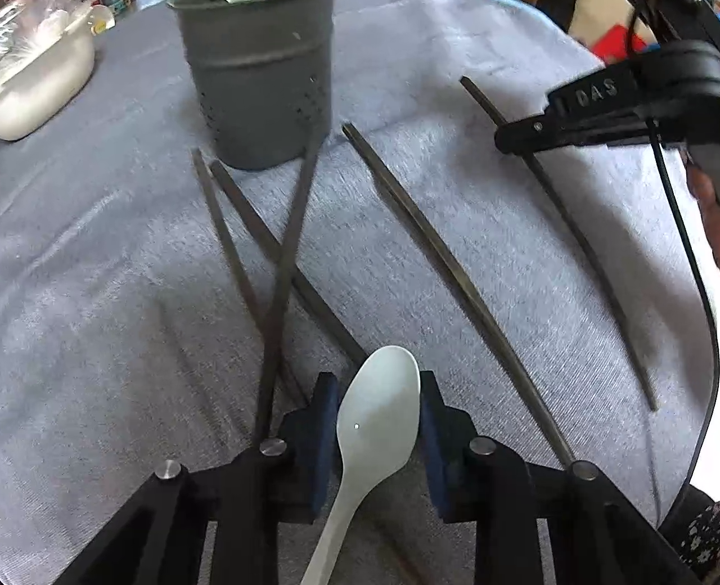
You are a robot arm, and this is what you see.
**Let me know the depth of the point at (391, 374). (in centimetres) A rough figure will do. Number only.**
12

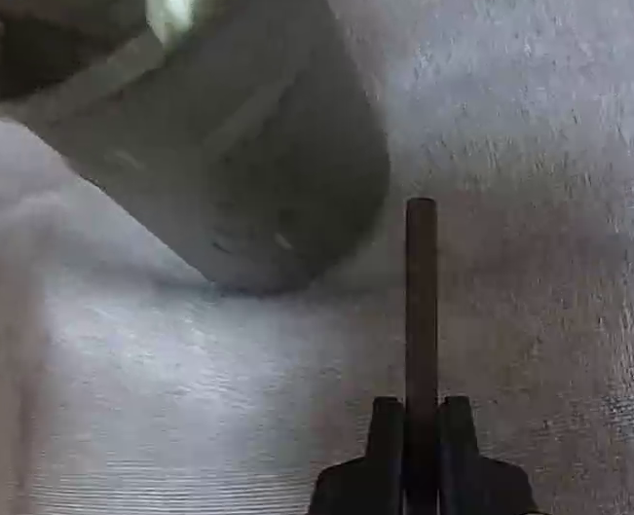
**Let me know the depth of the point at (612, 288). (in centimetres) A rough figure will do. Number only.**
14

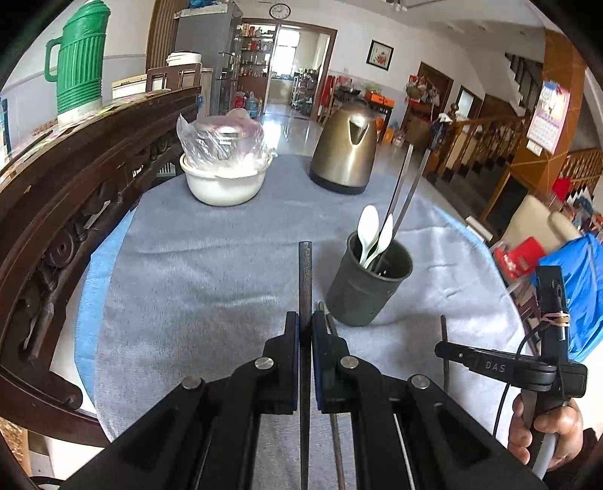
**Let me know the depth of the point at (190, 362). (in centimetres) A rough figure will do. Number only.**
21

